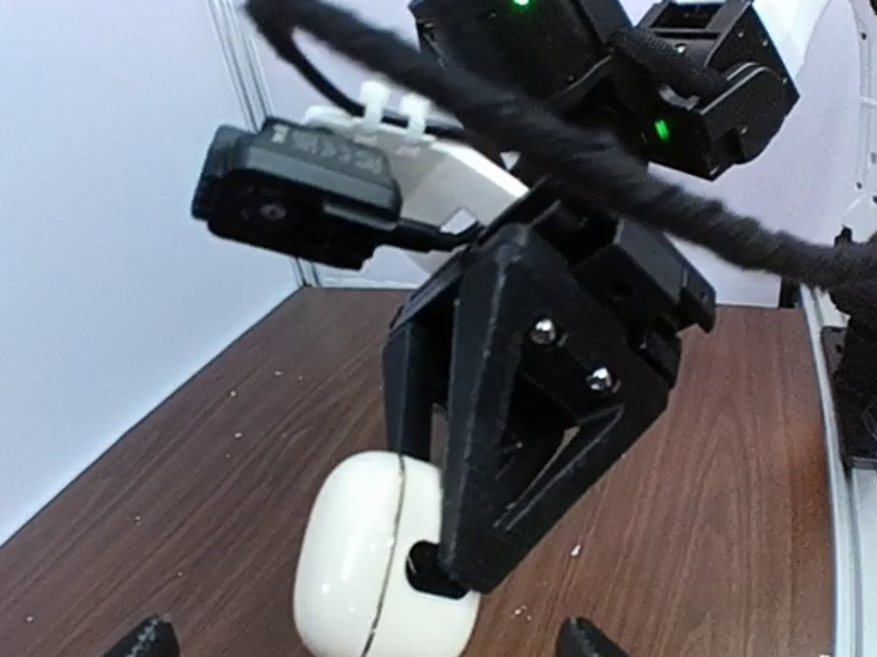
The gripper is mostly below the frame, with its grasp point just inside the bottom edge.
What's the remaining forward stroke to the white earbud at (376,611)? 1.9 centimeters
